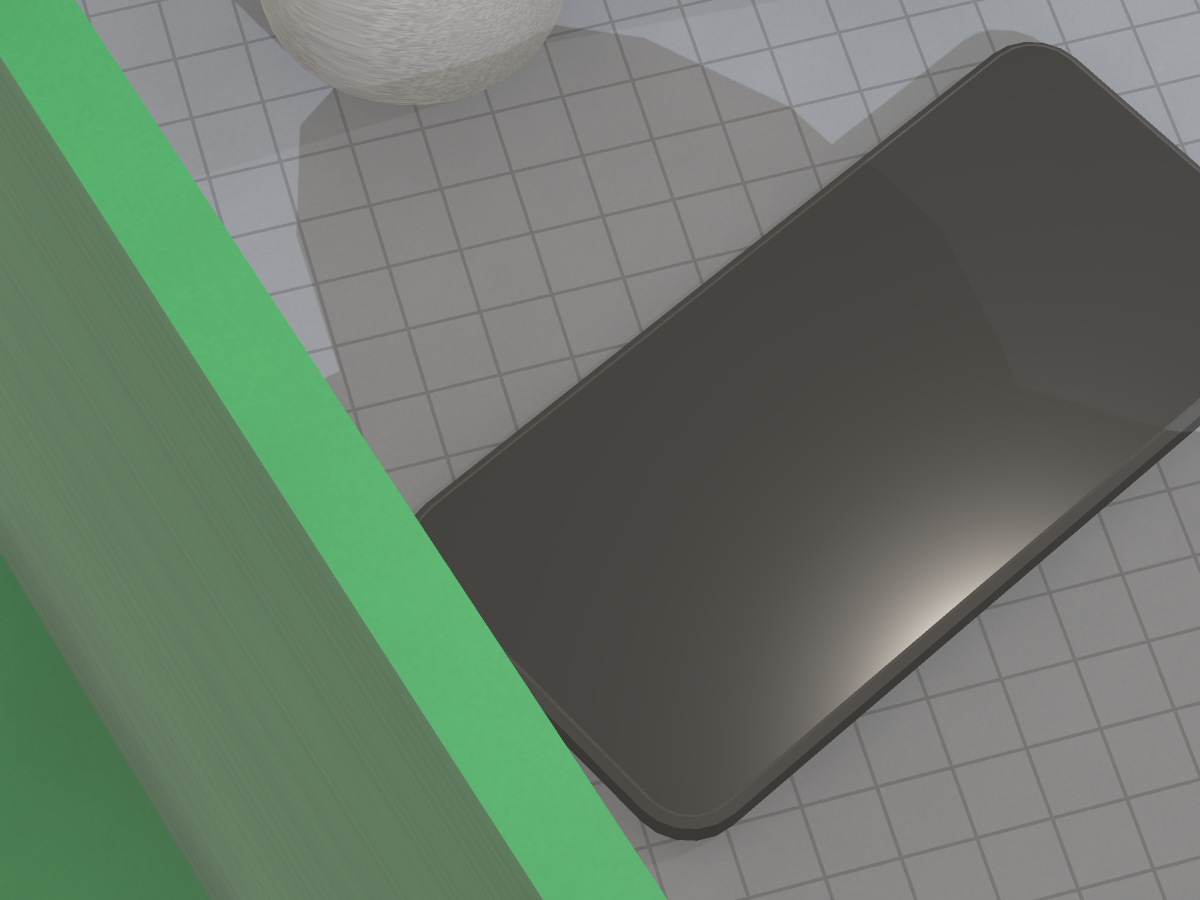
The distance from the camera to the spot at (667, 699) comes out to 68.3 cm.
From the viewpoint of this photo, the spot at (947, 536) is 69.8 cm away.
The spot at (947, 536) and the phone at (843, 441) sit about 2.5 cm from each other.
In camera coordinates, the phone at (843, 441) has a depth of 70.6 cm.
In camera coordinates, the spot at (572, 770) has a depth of 44.6 cm.
